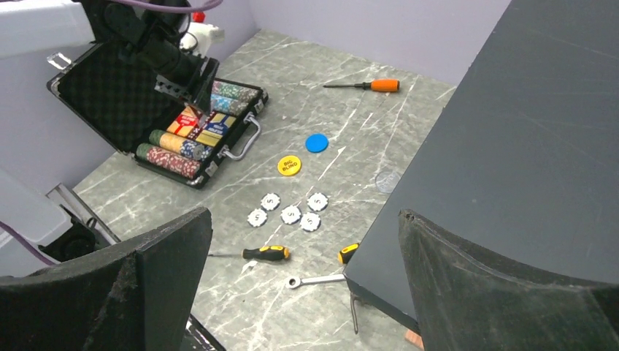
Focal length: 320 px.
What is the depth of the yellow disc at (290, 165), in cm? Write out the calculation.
Actual span ≈ 5.1 cm
Opposite edges: (277, 165), (301, 165)
Apparent span = 301 - 277 = 24 px
Depth = focal length * actual span / apparent span = 320 * 5.1 / 24 = 68.0 cm
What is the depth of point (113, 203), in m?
0.71
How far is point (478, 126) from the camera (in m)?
0.27
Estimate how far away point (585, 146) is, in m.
0.24
